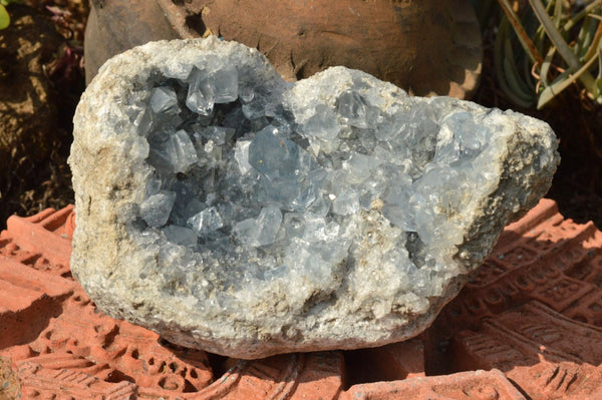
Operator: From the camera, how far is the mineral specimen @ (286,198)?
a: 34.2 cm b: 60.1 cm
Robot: b: 60.1 cm
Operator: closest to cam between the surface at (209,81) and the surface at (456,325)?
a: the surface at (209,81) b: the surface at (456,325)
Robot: a: the surface at (209,81)
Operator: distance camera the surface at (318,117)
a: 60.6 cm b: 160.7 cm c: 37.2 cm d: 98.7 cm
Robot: a: 60.6 cm
